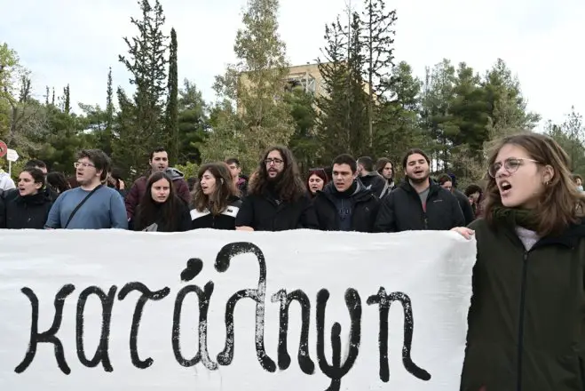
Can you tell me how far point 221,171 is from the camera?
174 inches

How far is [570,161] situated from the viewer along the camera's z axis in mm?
2102

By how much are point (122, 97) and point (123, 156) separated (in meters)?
3.22

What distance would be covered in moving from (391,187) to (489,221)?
485 cm

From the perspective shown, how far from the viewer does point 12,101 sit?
33.8 meters

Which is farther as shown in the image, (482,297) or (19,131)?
(19,131)

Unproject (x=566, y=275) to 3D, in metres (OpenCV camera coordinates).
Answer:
(1.03, 0.30, 1.87)

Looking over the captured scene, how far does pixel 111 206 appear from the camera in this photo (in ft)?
12.6

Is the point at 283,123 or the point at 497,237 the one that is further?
the point at 283,123

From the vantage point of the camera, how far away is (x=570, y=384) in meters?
1.80

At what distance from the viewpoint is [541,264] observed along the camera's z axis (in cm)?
190

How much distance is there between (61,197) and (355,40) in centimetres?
2239

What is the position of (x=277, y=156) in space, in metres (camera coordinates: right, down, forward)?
(-0.12, -0.32, 4.09)

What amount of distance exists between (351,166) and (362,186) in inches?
8.6

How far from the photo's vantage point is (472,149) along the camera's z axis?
34.1m

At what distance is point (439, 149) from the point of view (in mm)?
34750

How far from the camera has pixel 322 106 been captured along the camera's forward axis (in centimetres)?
2439

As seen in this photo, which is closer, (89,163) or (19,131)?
(89,163)

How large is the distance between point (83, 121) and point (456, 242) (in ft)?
156

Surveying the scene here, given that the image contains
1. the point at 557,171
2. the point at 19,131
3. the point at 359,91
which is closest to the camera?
the point at 557,171

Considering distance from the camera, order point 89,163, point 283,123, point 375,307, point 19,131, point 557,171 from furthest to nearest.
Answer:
point 19,131
point 283,123
point 89,163
point 375,307
point 557,171

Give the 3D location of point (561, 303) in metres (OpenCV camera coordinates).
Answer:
(1.00, 0.40, 1.86)

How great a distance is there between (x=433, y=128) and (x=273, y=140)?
50.3 ft
